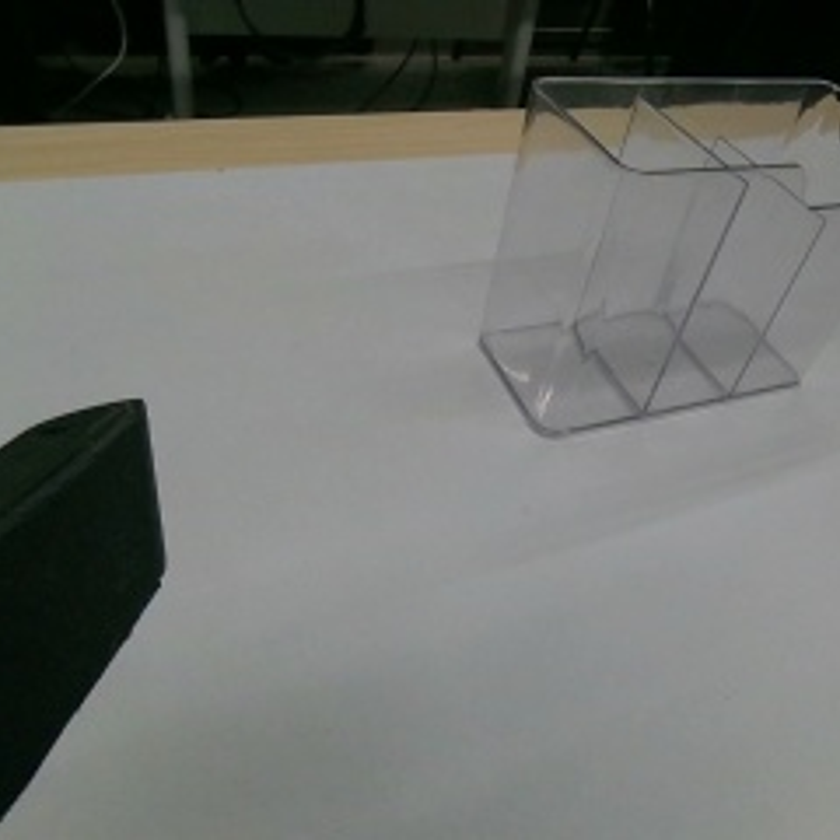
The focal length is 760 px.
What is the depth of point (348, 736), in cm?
18.2
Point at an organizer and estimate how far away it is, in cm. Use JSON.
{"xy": [701, 222], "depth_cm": 21.8}
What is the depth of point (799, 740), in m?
0.200
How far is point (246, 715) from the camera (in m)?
0.182
